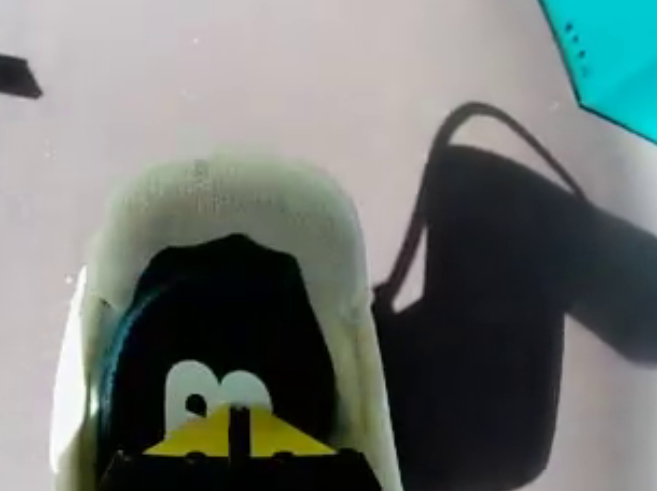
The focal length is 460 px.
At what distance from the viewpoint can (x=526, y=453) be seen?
0.677 feet

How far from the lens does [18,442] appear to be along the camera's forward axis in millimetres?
131

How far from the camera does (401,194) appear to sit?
0.214 metres

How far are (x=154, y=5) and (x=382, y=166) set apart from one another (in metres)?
0.142

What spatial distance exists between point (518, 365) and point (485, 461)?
0.051 metres

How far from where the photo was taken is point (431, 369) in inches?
7.78

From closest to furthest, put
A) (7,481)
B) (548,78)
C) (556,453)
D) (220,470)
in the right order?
(220,470) → (7,481) → (556,453) → (548,78)

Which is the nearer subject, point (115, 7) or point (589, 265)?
point (115, 7)

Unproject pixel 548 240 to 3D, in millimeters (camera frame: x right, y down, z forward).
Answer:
(130, -3, 244)

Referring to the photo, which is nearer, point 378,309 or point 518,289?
point 378,309

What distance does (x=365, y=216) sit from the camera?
0.204 metres

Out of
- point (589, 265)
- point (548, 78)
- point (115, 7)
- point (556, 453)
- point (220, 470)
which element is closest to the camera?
point (220, 470)

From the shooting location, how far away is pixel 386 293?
0.651 feet

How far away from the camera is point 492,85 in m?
0.262

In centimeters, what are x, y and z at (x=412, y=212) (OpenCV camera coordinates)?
(4.0, -1.6, 21.4)

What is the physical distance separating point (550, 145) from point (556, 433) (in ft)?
0.571

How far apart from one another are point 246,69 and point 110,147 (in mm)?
75

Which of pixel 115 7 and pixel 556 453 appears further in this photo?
pixel 556 453

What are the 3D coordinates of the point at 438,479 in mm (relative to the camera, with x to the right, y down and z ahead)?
(55, 106, 186)

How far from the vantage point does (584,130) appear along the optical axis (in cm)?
28.9

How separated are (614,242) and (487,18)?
0.581 feet

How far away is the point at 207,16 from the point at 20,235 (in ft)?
0.465

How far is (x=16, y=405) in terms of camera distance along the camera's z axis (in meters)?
0.134
